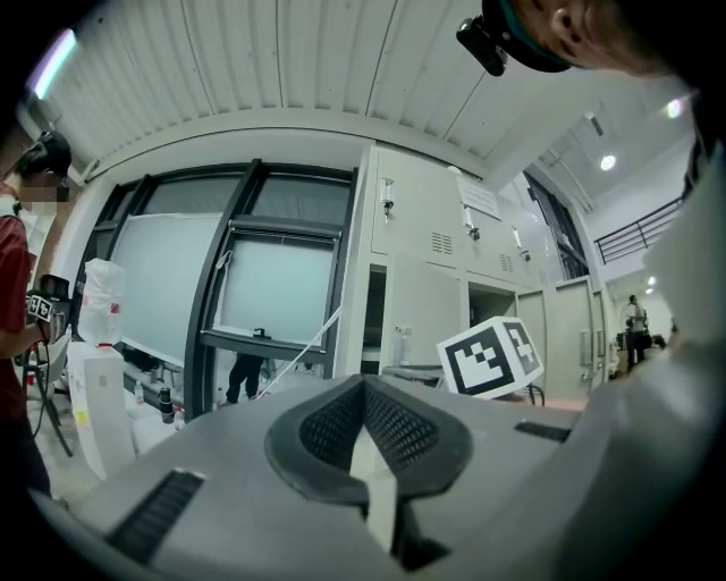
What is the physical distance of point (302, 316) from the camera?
109.1cm

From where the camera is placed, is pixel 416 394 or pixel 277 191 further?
pixel 277 191

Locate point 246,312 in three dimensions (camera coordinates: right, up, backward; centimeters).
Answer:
(-78.3, -14.4, -103.4)

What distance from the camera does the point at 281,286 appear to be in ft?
3.643

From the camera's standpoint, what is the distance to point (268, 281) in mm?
1101

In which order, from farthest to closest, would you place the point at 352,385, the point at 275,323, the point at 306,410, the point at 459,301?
the point at 275,323
the point at 459,301
the point at 352,385
the point at 306,410

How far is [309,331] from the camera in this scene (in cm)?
107.6

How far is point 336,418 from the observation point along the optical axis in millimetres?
75

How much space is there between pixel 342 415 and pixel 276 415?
0.037 metres

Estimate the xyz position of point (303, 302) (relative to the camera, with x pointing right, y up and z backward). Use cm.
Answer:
(-39.3, -7.4, -111.1)

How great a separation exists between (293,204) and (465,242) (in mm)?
1397

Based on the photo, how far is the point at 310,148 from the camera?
3.861ft

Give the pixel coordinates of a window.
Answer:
(279, 284)

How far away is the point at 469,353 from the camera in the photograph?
0.456 ft

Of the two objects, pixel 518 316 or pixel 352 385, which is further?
pixel 518 316

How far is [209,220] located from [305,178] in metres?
0.949

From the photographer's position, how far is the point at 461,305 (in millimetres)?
427

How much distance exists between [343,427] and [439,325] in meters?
0.339
